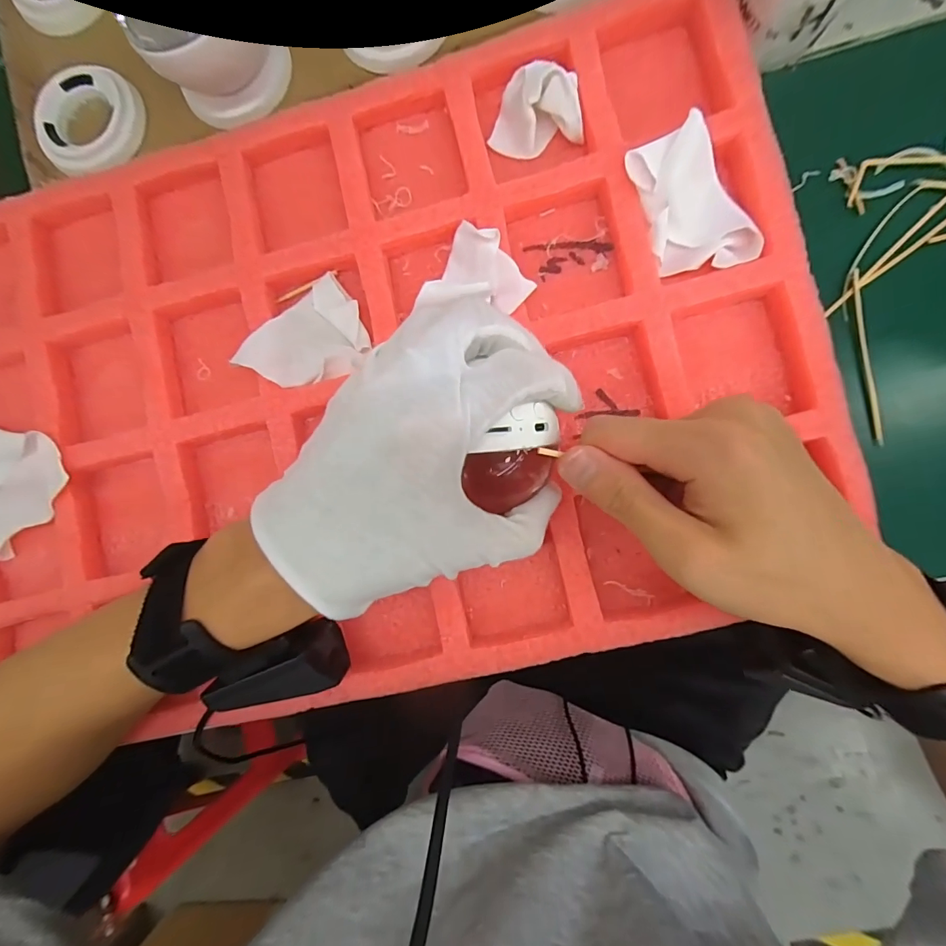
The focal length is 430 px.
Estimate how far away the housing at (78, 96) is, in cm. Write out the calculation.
Endpoints: (32, 120), (146, 120)
Actual size ~ 7.4 cm
Apparent size = 146 - 32 = 114 px
Depth = focal length * actual size / apparent size = 430 * 7.4 / 114 = 27.9 cm
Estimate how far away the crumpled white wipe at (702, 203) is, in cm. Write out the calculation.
Endpoints: (660, 137), (726, 268)
Actual size ~ 7.5 cm
Apparent size = sqrt((726 - 660)**2 + (268 - 137)**2) = 147 px
Depth = focal length * actual size / apparent size = 430 * 7.5 / 147 = 21.9 cm
